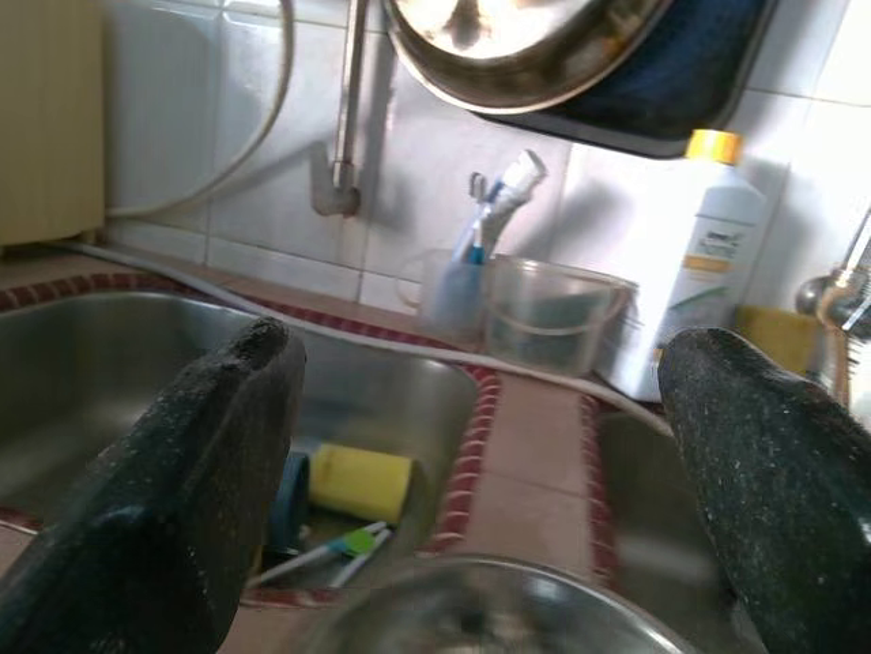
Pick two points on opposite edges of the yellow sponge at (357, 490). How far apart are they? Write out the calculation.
Real size ≈ 6.0 cm
Edges: (353, 516), (364, 451)
Size in the image = √((364 - 353)² + (516 - 451)²) = 66 px
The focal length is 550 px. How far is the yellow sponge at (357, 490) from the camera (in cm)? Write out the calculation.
Depth = focal length × real size / size in the image = 550 × 6.0 / 66 = 50.0 cm
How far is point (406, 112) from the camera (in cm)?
54.5
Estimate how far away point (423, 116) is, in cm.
54.2
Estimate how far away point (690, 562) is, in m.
0.485
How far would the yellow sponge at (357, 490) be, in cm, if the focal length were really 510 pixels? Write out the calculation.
Depth = focal length × real size / size in the image = 510 × 6.0 / 66 = 46.4 cm
